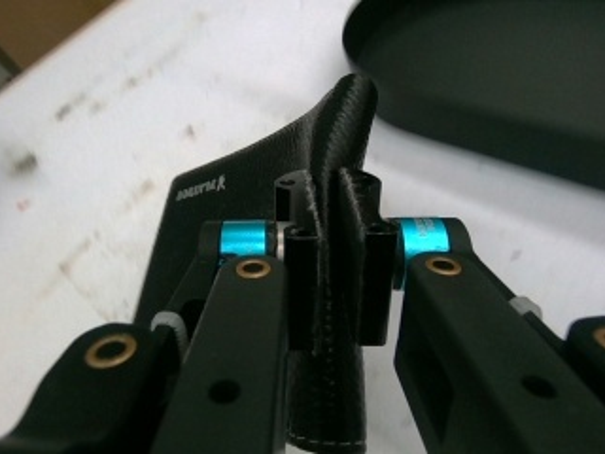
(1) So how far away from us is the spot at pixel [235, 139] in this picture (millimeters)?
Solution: 257 millimeters
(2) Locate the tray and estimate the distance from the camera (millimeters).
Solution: [553, 86], 205 millimeters
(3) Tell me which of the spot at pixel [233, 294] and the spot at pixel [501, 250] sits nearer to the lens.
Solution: the spot at pixel [233, 294]
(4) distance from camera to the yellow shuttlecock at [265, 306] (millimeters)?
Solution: yellow shuttlecock not visible
